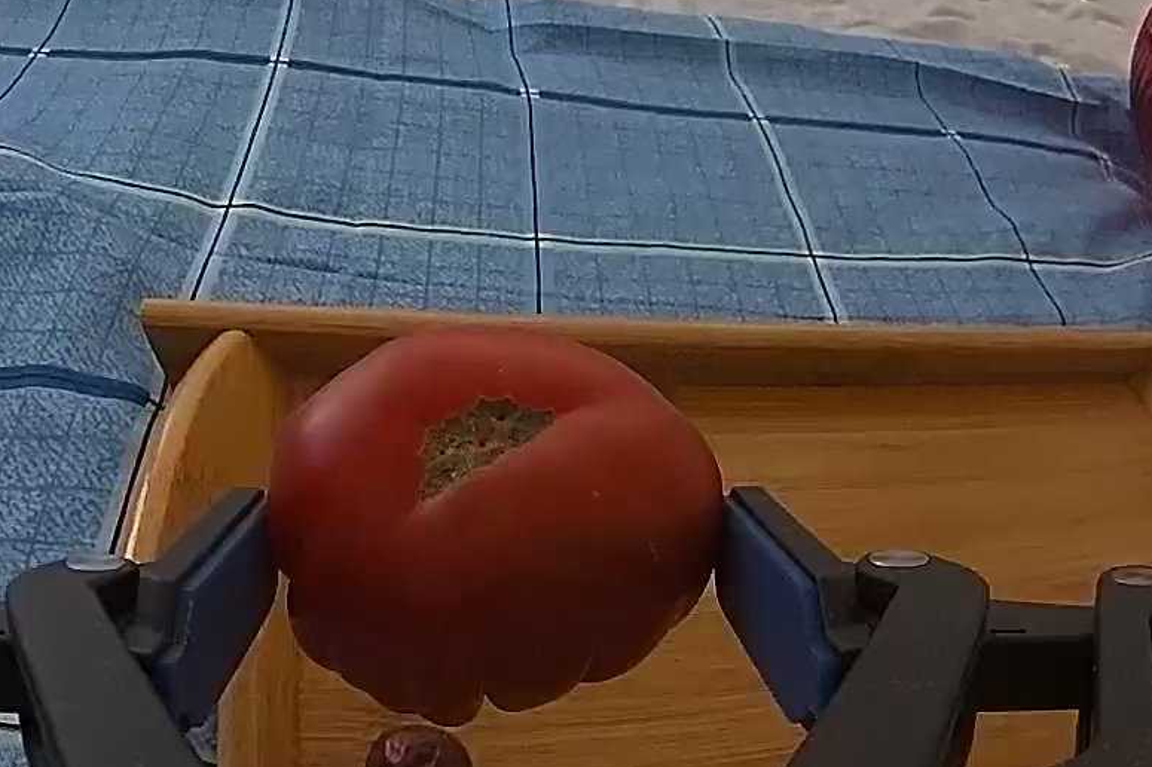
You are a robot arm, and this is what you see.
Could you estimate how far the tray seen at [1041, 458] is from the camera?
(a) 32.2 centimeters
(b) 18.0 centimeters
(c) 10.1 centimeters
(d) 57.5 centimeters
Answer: a
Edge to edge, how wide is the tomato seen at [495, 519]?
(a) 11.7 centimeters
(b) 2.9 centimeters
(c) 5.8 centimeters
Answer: c
